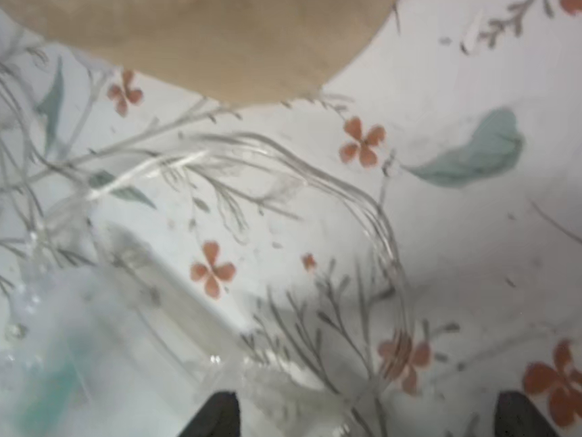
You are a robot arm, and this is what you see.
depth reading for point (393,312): 110mm
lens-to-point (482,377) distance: 100mm
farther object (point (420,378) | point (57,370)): point (57,370)
